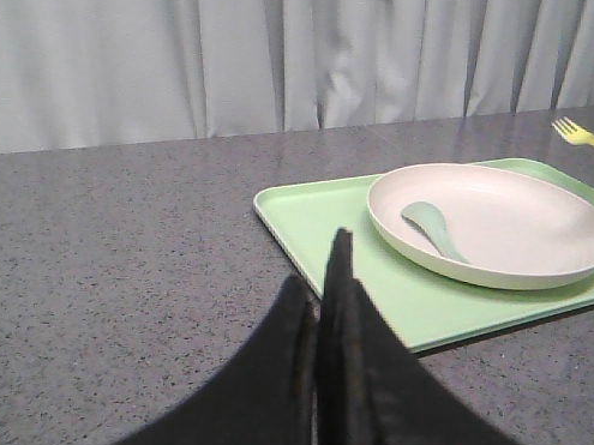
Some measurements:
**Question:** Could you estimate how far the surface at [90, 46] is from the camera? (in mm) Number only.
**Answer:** 681

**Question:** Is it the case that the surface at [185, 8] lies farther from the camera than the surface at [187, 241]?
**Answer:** Yes

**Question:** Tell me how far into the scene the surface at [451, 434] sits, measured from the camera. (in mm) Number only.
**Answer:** 67

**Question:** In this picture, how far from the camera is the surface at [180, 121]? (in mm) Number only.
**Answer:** 761

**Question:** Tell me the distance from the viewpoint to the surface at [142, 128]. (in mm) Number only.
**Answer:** 749

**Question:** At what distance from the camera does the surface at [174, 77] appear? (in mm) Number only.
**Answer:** 731

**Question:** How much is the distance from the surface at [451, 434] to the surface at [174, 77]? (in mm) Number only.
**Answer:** 715

